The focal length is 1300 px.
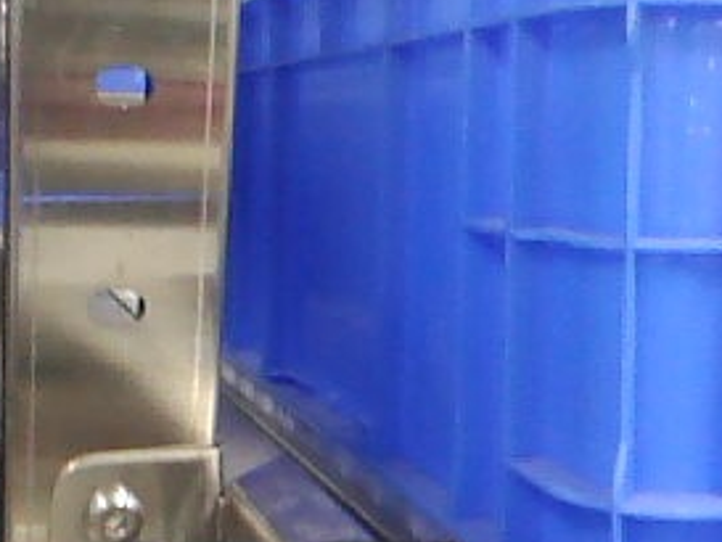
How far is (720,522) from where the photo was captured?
0.288 metres

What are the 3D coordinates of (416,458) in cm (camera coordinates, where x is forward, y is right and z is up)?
(37.5, 1.5, -5.3)

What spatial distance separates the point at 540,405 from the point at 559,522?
0.027 meters

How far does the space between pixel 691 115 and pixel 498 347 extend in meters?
0.077

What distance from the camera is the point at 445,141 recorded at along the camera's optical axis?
0.356 m

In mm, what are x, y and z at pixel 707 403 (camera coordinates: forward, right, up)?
(289, 74, -28)

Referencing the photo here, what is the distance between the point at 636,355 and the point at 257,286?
27.1 cm

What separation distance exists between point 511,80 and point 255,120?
24.8cm

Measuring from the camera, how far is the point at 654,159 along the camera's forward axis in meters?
0.280

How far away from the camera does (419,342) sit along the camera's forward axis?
373mm

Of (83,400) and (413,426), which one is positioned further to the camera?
(413,426)

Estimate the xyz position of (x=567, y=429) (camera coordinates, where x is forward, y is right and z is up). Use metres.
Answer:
(0.300, 0.046, -0.036)

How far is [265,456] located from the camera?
1.109 feet

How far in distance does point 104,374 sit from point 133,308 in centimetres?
1.6

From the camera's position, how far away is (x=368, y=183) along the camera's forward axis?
418mm

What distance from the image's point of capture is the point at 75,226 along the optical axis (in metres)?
0.284

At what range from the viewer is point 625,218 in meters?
0.282

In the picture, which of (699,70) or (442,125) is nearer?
(699,70)

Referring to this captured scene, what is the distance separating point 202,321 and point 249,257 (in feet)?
0.822

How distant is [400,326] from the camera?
0.387 metres
